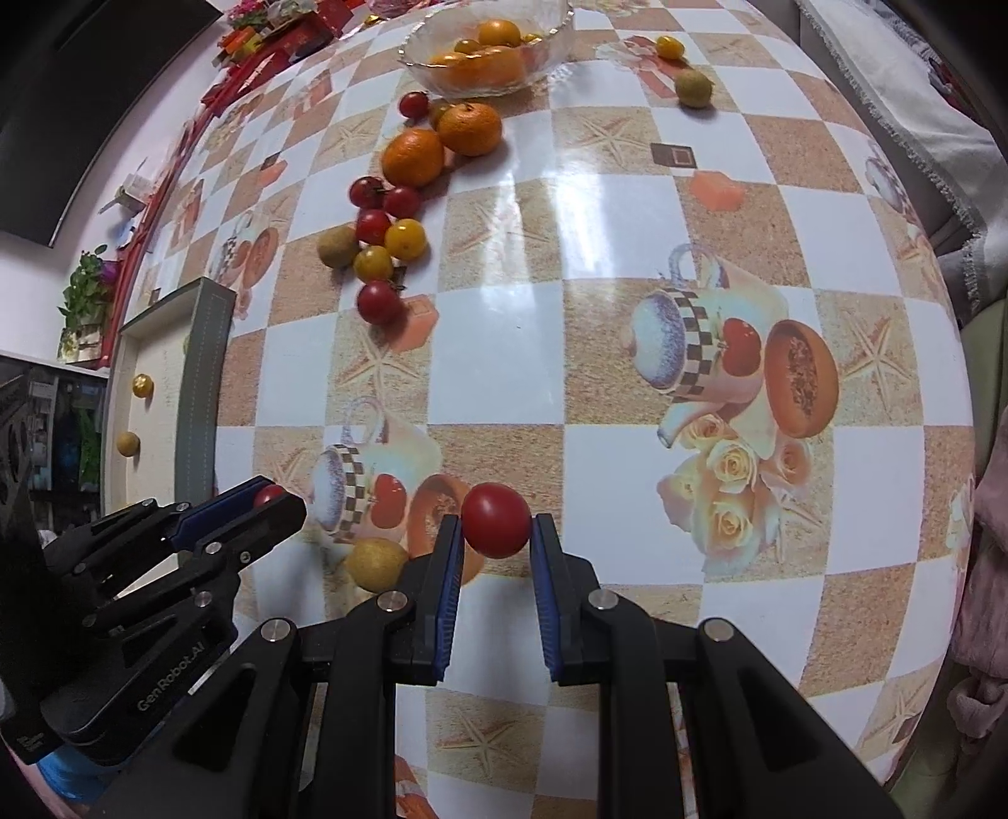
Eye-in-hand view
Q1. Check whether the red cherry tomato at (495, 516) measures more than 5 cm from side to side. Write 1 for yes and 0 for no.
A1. 0

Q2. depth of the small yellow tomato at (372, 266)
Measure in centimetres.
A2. Estimated at 17.9 cm.

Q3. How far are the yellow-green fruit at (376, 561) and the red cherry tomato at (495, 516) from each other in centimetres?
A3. The distance is about 7.6 cm.

